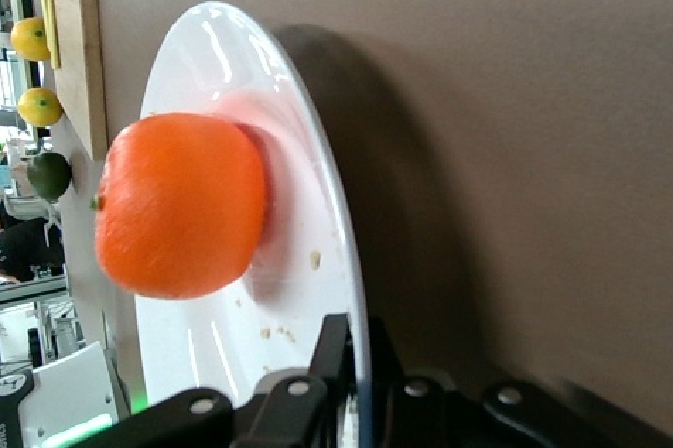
**Question:** If the right half of the photo were blacked out, could you still see the orange at <183, 187>?
**Answer:** Yes

**Question:** Measured horizontally, which side edge of the photo is a shorter distance from the white plate at <219, 64>: left or right?
**Answer:** Left

